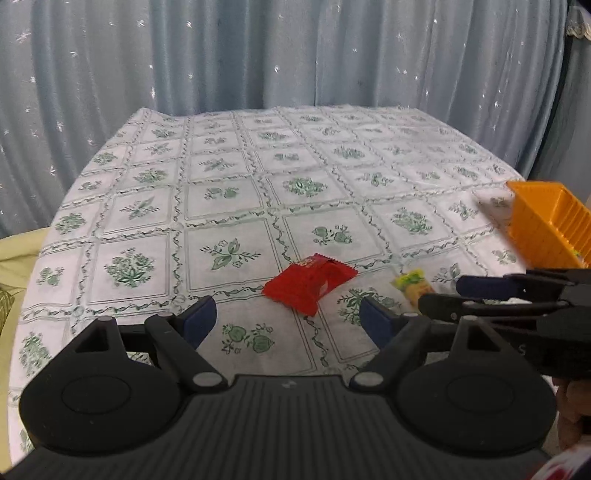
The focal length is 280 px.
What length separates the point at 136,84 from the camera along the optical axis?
19.49 inches

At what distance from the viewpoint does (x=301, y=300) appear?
0.651 feet

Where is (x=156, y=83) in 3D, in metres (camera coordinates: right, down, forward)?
(-0.302, -0.345, 0.513)

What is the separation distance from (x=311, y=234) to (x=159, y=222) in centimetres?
16.2

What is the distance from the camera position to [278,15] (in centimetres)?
46.2

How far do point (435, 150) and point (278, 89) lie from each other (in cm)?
37.8

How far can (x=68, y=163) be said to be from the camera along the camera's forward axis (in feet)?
1.748

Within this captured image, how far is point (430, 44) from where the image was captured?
0.634 meters

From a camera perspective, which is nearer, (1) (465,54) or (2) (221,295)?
(2) (221,295)

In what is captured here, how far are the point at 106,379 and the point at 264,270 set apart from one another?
18.7 cm

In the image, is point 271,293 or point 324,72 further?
point 324,72

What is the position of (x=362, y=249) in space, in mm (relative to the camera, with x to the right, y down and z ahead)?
(72, 15, 260)

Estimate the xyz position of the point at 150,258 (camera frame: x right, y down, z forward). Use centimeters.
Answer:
(-13.0, 2.3, 23.9)

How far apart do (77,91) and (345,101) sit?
706 millimetres

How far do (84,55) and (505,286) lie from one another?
0.800m

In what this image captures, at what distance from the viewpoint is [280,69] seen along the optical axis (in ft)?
1.830

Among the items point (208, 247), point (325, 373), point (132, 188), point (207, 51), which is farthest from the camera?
point (207, 51)

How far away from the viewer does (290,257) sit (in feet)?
0.816

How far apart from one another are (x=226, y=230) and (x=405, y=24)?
0.723 meters

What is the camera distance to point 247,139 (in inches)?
17.42

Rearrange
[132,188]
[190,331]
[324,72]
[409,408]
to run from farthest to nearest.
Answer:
[324,72] → [132,188] → [190,331] → [409,408]

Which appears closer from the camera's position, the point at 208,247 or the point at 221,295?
the point at 221,295

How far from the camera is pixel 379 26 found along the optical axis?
0.557 metres
